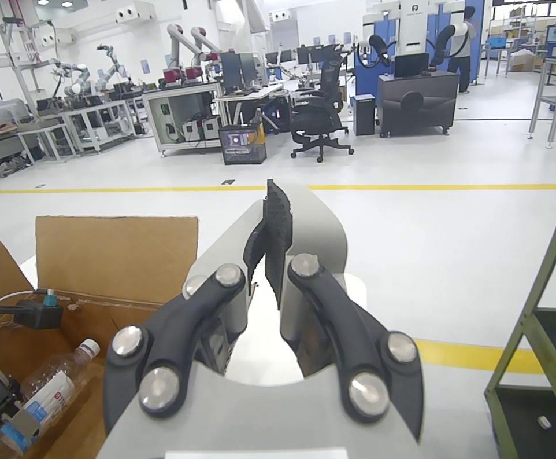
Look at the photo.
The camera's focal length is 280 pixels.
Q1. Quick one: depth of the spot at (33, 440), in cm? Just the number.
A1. 30.8

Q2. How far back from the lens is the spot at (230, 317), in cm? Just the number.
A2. 8.6

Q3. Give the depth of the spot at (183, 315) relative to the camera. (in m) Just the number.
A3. 0.074

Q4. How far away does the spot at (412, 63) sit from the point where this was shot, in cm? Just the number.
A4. 283.6

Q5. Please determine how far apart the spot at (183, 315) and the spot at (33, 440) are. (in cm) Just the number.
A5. 41.2

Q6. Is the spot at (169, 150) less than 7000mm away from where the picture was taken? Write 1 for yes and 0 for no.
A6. 1

